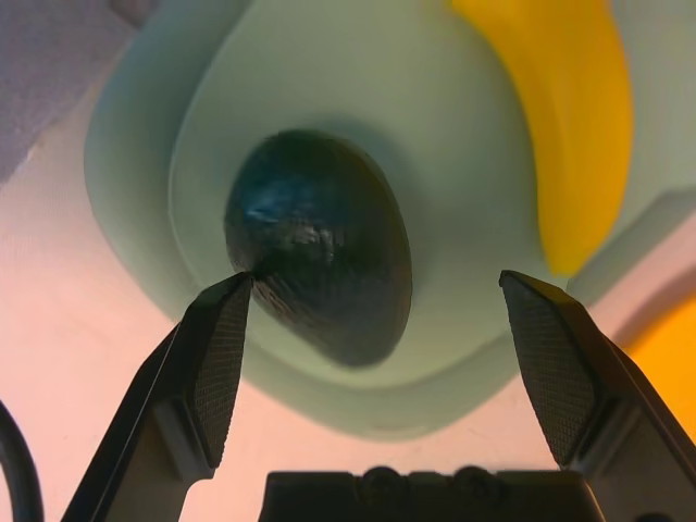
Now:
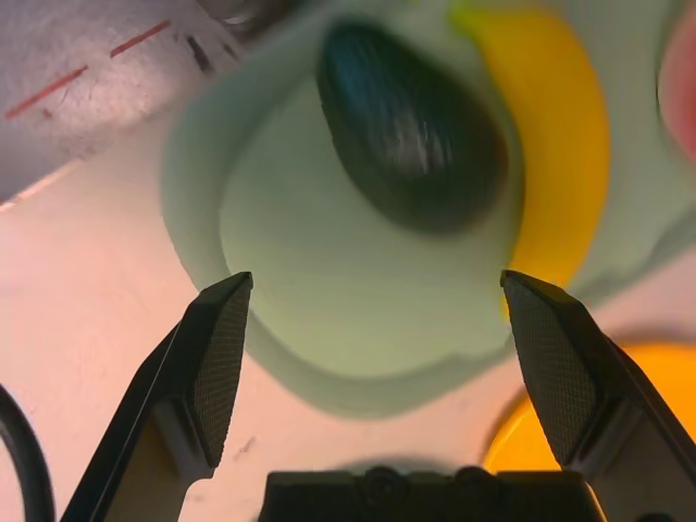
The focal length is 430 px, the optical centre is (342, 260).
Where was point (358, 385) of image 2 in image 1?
[386, 396]
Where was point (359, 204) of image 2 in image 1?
hidden
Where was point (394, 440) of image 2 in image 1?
[447, 456]
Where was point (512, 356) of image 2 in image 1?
hidden
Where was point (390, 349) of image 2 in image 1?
[414, 345]
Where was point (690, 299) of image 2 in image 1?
out of view
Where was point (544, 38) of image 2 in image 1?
out of view
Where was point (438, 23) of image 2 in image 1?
out of view
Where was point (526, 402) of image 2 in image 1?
hidden
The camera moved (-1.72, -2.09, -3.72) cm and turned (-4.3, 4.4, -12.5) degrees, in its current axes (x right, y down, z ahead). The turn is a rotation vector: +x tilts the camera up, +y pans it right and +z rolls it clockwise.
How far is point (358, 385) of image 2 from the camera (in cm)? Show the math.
Same point in image 1: (386, 396)
Lens distortion: small
With the camera's turn undone = (386, 396) rotated by (4.3, -4.4, 12.5) degrees = (326, 364)
Shift in x = 326 - 358 = -32 px
Pixels from centre = 326 - 342 = -16 px
Depth = (focal length * move right - pixels from centre * move ahead) / shift = (430 * (-1.72) - (-16) * (-3.72)) / (-32) = (-739.6 - 59.52) / (-32) = -799.12 / (-32) = 25.0 cm
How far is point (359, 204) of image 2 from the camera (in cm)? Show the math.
Same point in image 1: hidden, so can't triangulate
Depth ~ 20.9 cm
